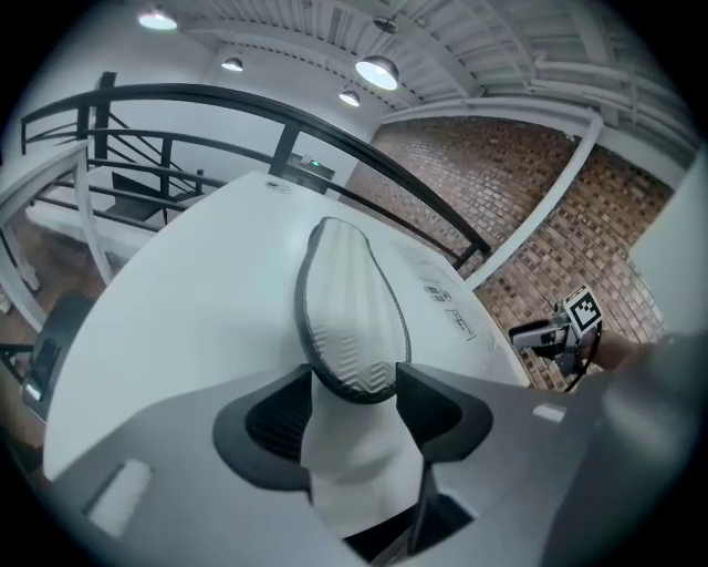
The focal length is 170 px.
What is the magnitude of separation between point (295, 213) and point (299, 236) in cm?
8.4

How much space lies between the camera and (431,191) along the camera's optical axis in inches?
29.54

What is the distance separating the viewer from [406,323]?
213mm

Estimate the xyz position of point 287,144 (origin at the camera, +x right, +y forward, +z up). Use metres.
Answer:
(-0.261, 0.529, 0.558)

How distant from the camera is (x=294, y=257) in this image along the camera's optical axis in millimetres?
197

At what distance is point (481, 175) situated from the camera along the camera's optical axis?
1.24 m

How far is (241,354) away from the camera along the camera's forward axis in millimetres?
95

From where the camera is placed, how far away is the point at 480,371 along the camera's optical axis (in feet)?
0.71

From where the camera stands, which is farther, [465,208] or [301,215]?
[465,208]

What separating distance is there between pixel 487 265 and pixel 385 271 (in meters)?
1.19

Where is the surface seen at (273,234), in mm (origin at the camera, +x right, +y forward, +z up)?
(-106, 209, 66)

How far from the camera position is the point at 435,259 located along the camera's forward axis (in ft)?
1.86

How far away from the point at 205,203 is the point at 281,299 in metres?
0.20

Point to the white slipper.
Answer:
(349, 317)

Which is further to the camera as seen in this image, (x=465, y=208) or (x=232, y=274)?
(x=465, y=208)

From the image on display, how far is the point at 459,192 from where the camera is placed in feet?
4.82

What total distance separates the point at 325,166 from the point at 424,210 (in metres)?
4.22
